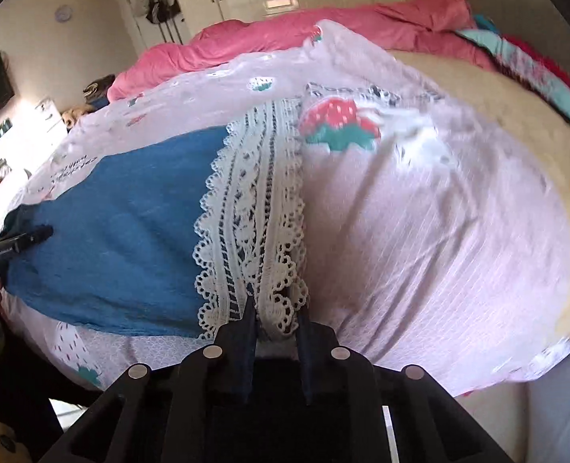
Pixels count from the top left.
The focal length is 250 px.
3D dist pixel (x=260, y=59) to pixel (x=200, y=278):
60.6 cm
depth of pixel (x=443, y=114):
21.3 cm
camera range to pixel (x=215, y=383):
6.1 cm
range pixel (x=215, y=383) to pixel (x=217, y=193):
12.3 cm
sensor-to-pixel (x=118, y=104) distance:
61.4 cm
